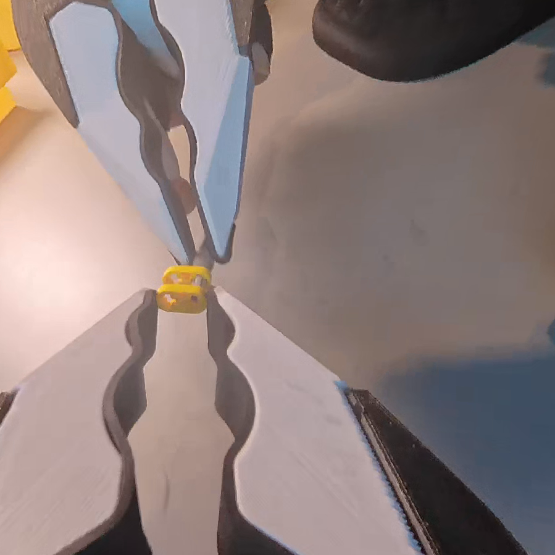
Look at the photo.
Operator: Estimate the camera's range to pixel [159, 503]. Tell me briefly.
Robot: It's roughly 18.4 centimetres from the lens.
Operator: How far does the camera sit from pixel [197, 420]? Tell me briefly.
Robot: Somewhere near 20.5 centimetres.
Operator: How far off is pixel [116, 107] from pixel [175, 463]? Tell me briefly.
Robot: Approximately 13.7 centimetres.
Operator: quick check: pixel [338, 234] or pixel [116, 107] closer to cam? Tell me briefly.
Robot: Pixel [116, 107], by the look of it.
Operator: Does the camera see pixel [117, 134] from a shorter distance than pixel [179, 359]? Write 1 for yes and 0 for no.
Robot: 1
Operator: Pixel [338, 234] to pixel [179, 359], how far? Tell me briefly.
Robot: My estimate is 9.8 centimetres.
Operator: How far are pixel [159, 503] and pixel [117, 134] from each other? Tell me briefly.
Robot: Close to 14.0 centimetres.
